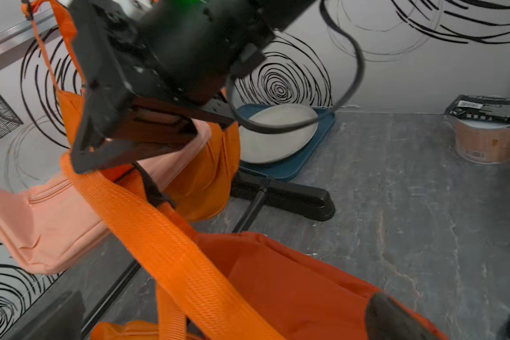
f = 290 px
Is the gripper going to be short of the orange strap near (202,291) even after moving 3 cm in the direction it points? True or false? true
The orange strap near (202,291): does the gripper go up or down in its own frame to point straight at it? down
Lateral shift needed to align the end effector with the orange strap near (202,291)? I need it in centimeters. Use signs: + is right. -1.3
